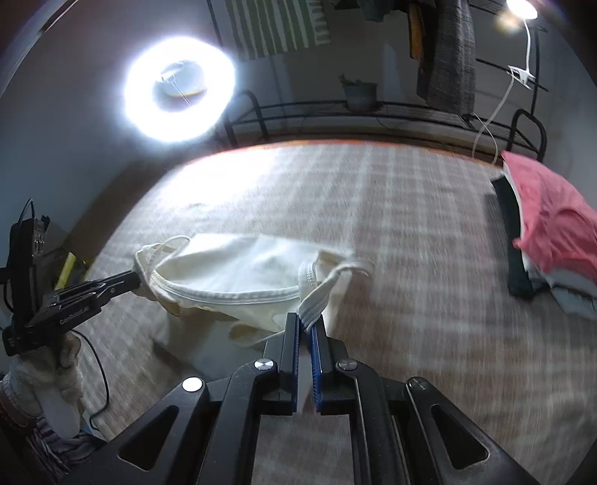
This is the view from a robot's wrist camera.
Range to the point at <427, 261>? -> Around 0.229 m
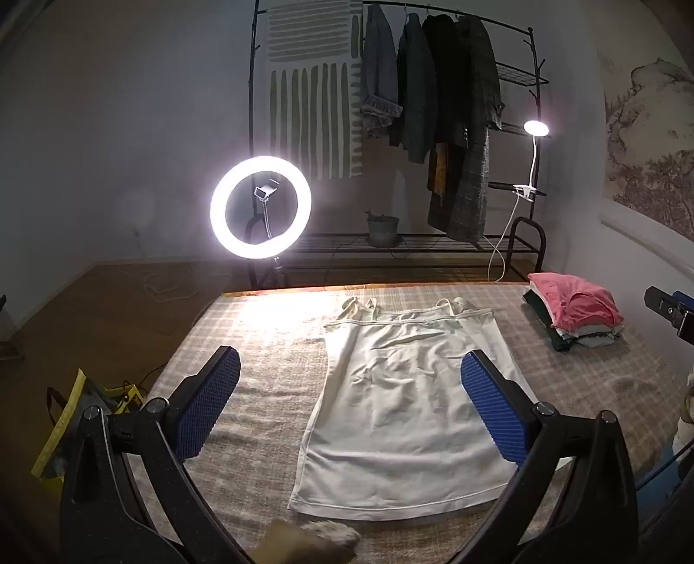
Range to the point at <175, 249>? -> Around 1.662 m
